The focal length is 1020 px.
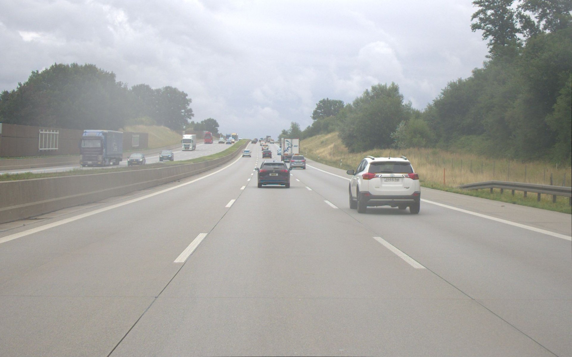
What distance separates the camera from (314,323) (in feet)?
31.5

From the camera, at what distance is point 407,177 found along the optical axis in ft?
90.4

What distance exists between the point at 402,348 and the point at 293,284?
171 inches

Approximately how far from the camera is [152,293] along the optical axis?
11.6m

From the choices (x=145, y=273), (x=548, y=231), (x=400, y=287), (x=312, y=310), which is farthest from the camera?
(x=548, y=231)

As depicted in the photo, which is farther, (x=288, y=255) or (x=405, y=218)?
(x=405, y=218)

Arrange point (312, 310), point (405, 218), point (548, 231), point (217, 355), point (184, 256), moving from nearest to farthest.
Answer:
point (217, 355)
point (312, 310)
point (184, 256)
point (548, 231)
point (405, 218)

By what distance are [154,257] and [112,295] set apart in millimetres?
4524

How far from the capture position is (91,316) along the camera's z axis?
981cm

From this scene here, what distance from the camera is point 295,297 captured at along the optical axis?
11411 mm

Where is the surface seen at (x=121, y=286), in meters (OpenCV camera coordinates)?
(-1.94, 1.33, 12.21)

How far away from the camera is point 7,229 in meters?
21.5

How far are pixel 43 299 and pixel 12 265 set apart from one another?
4014mm

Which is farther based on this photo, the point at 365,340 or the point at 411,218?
the point at 411,218

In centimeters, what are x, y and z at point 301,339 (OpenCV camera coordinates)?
(15, 140, 875)

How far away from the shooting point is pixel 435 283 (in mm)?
12893

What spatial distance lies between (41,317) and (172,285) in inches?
107

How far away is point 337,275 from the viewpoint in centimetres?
1358

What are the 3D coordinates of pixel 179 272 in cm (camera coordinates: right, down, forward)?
(-142, 132, 1389)

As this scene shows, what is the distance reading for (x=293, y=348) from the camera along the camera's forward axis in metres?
8.34

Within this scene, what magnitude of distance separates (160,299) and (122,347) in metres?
2.83

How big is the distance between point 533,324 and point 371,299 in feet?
7.13

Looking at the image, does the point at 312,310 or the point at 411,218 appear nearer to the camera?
the point at 312,310
